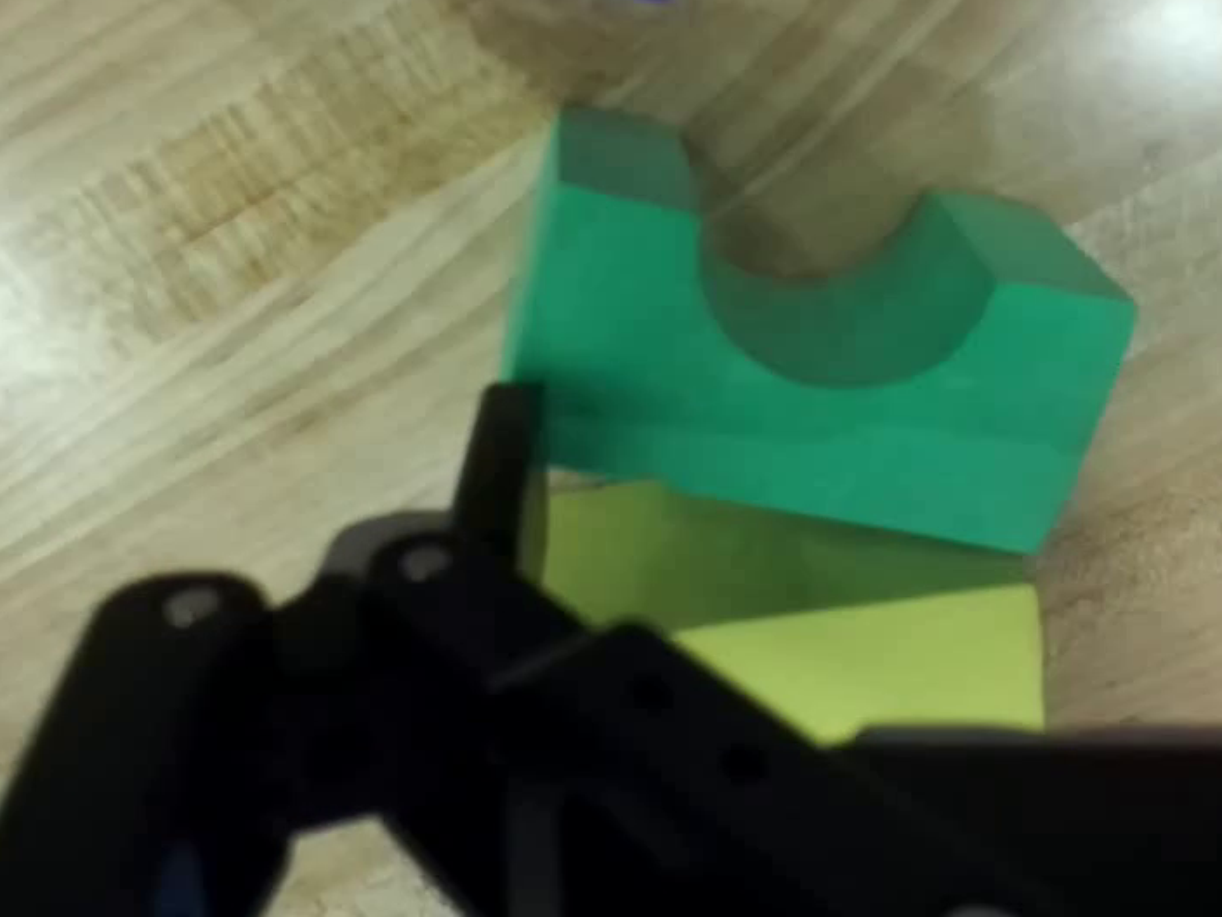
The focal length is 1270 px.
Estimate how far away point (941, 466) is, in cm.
16.2
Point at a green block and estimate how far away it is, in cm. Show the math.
Pixel: (880, 393)
Edge pixels: (523, 275), (1103, 405)
Apparent size = sqrt((1103 - 523)**2 + (405 - 275)**2) = 594 px
True size ~ 7.4 cm
Depth = focal length * true size / apparent size = 1270 * 7.4 / 594 = 15.8 cm
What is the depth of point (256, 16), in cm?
17.1
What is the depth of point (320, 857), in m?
0.23
